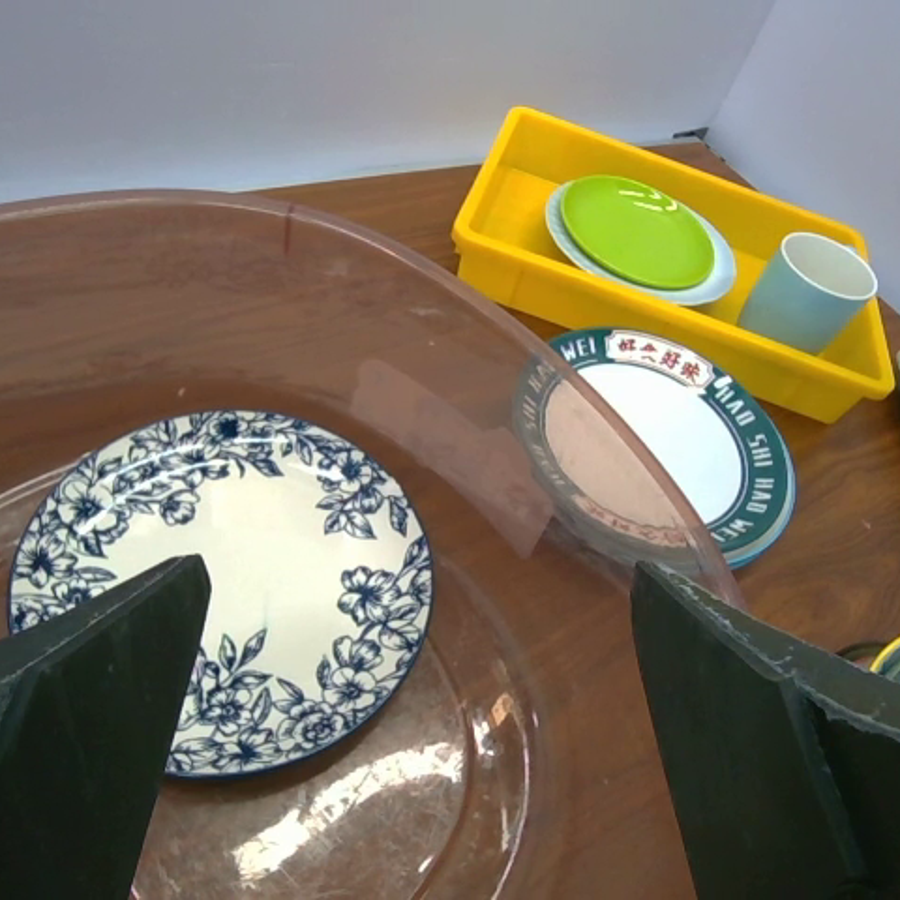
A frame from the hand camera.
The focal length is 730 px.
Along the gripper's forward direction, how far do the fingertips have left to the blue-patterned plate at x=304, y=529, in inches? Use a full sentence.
The approach-axis offset between the TCP and the blue-patterned plate at x=304, y=529 is 6.9 in.
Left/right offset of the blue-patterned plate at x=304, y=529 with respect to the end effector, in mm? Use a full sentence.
Seen from the wrist camera, the blue-patterned plate at x=304, y=529 is offset from the fingertips by 80 mm left.
